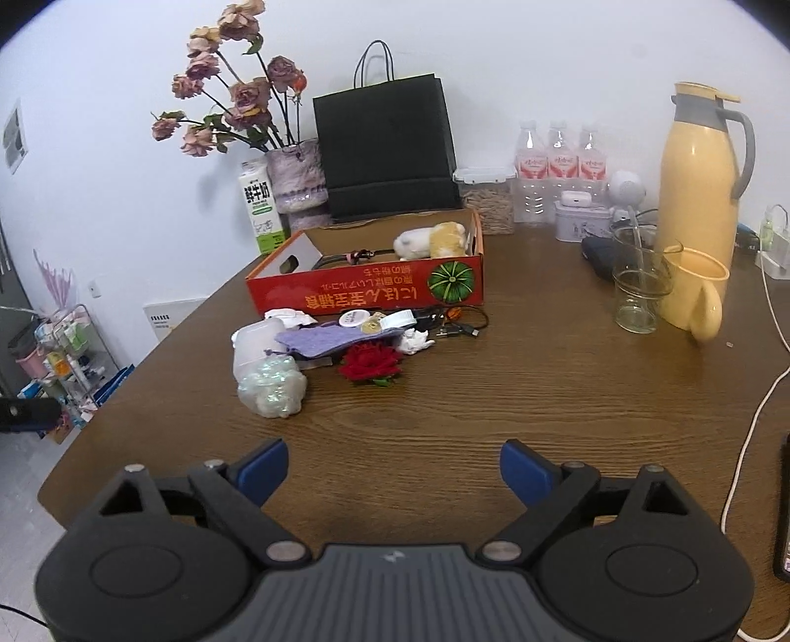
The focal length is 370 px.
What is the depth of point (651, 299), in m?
0.346
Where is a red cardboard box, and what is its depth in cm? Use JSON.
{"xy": [286, 279], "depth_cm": 46.7}
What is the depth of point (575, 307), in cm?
41.6
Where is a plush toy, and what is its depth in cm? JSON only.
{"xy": [448, 237], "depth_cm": 52.9}
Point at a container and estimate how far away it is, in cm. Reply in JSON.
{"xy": [487, 188], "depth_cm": 60.1}
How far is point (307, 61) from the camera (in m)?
0.590
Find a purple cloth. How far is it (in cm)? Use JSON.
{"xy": [314, 341], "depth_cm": 40.2}
